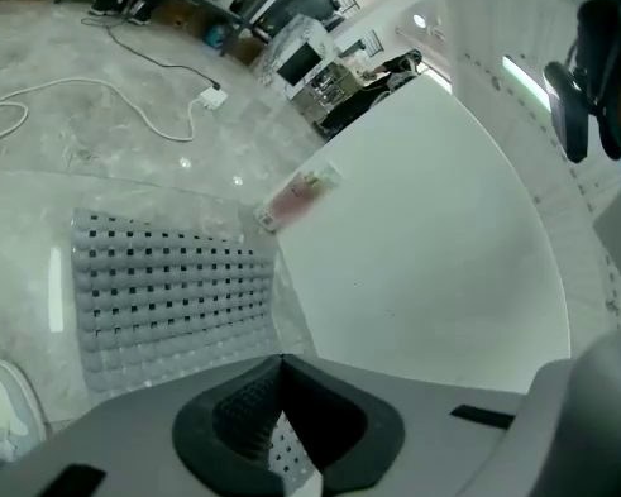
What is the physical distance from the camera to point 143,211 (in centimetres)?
27.6

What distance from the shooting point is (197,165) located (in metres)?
0.44

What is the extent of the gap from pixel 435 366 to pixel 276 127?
4.391 ft

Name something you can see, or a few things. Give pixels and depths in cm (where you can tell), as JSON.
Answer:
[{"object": "mat", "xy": [172, 299]}, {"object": "bathtub", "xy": [425, 248], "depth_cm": 36.0}]

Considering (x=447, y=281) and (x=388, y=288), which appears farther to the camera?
(x=388, y=288)

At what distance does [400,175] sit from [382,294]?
251 millimetres

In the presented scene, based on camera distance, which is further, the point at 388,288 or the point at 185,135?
the point at 185,135

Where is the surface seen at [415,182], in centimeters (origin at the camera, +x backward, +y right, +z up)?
(-37.1, 21.5, 13.4)

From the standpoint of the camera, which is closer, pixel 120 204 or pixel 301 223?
pixel 120 204

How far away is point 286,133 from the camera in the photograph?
3.869ft

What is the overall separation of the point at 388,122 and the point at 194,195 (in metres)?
0.48

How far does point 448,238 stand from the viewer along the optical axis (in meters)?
0.34

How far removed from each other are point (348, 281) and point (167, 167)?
50.6cm

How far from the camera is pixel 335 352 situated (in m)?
0.45

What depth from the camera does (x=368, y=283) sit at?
418 millimetres

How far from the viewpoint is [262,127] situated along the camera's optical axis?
91.7cm

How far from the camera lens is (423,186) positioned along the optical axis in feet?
1.19

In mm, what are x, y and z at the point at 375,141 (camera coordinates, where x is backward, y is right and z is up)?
(-413, 152, 245)
